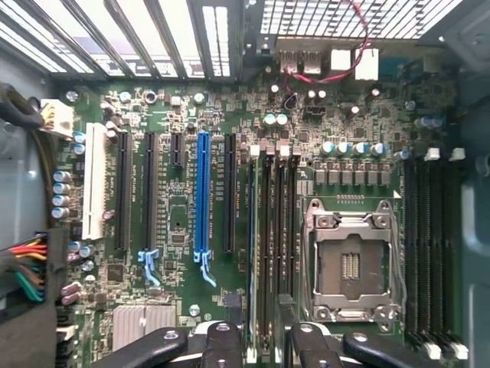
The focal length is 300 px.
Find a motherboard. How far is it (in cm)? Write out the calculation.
Location: (210, 201)
Endpoints: (59, 223), (454, 213)
Apparent span = sqrt((454 - 59)**2 + (223 - 213)**2) = 395 px
Physical span ~ 31.6 cm
Depth = focal length * physical span / apparent span = 300 * 31.6 / 395 = 24.0 cm
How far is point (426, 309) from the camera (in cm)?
23.7
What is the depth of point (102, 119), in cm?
23.9
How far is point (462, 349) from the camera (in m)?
0.222
